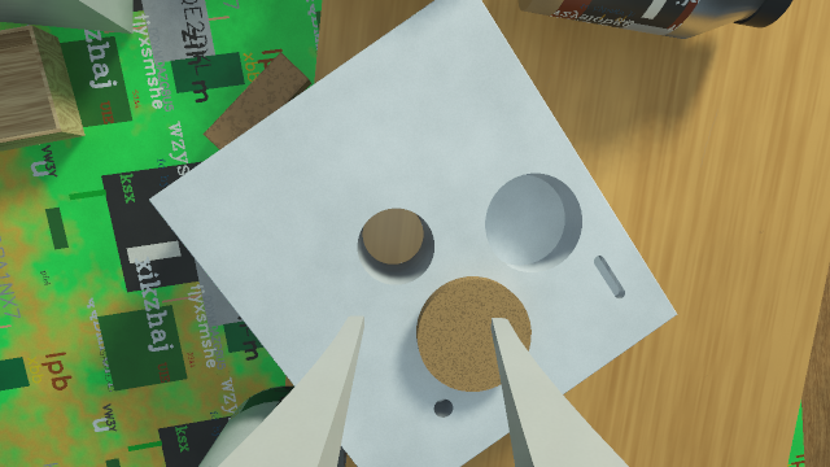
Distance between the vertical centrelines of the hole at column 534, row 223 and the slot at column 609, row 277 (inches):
1.9
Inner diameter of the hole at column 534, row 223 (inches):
1.9
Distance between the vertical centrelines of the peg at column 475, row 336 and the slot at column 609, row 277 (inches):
2.9
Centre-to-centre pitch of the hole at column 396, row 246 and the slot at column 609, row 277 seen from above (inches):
4.2
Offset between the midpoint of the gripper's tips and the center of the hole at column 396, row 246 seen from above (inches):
0.8
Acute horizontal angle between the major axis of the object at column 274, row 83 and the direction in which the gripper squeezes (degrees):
46
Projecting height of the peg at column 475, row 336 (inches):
0.3
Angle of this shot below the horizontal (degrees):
83
